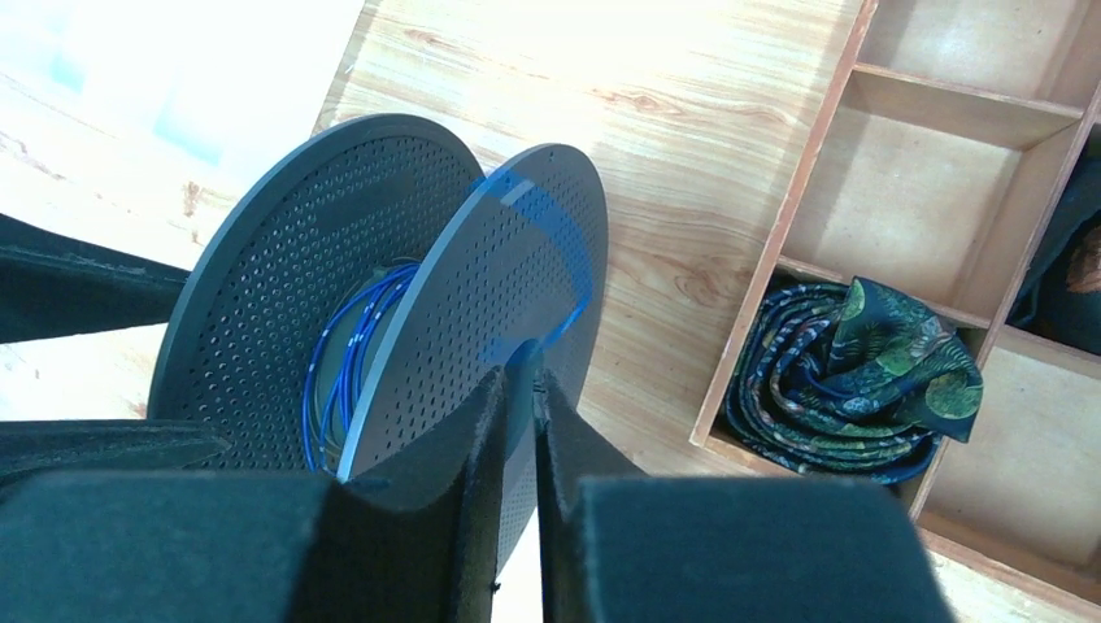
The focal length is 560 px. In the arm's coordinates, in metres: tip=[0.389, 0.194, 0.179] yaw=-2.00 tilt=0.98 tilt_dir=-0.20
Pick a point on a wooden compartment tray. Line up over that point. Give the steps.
Wooden compartment tray: at (953, 123)
Where the gripper would land: (632, 365)
Offset right in the image ≈ 0.148 m
Offset up in the image ≈ 0.109 m
Image right, in the arm's axes = (cos(yaw), sin(yaw)) = (cos(-2.00), sin(-2.00)) = (-0.416, -0.909)
Image up, in the arm's axes = (-sin(yaw), cos(yaw)) = (0.909, -0.416)
Move = offset right * image right + offset up * image up = 0.148 * (-0.416, -0.909) + 0.109 * (0.909, -0.416) = (0.038, -0.180) m
New position = tip + move = (0.389, 0.194) + (0.038, -0.180) = (0.427, 0.014) m
Length of the move = sqrt(0.038^2 + (-0.180)^2) = 0.184 m
Lined up before moving (within 0.02 m)? 0.184 >= 0.02, so no
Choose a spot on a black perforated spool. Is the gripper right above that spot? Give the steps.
Black perforated spool: at (353, 204)
Where the gripper would land: (632, 365)
Offset right in the image ≈ -0.063 m
Offset up in the image ≈ 0.056 m
Image right, in the arm's axes = (cos(yaw), sin(yaw)) = (cos(-2.00), sin(-2.00)) = (-0.416, -0.909)
Image up, in the arm's axes = (-sin(yaw), cos(yaw)) = (0.909, -0.416)
Move = offset right * image right + offset up * image up = -0.063 * (-0.416, -0.909) + 0.056 * (0.909, -0.416) = (0.077, 0.034) m
New position = tip + move = (0.389, 0.194) + (0.077, 0.034) = (0.466, 0.228) m
Length of the move = sqrt(0.077^2 + 0.034^2) = 0.084 m
Lined up (within 0.02 m)? 0.084 >= 0.02, so no
